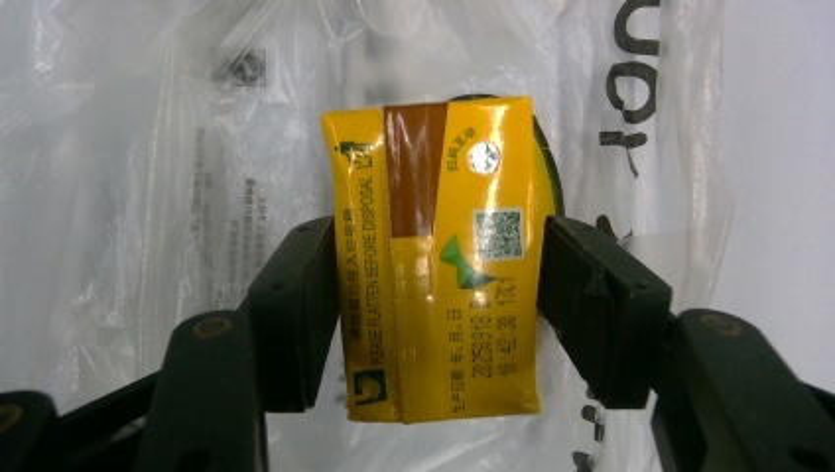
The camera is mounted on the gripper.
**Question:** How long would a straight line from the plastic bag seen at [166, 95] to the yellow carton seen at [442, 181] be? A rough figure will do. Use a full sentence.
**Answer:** The yellow carton seen at [442, 181] lies at a distance from the plastic bag seen at [166, 95] of about 0.14 meters.

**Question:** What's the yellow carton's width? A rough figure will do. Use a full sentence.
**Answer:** The physical width of the yellow carton comes out to 0.04 meters.

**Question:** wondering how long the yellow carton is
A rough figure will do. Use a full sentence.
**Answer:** The real-world length of the yellow carton comes to approximately 0.06 meters.

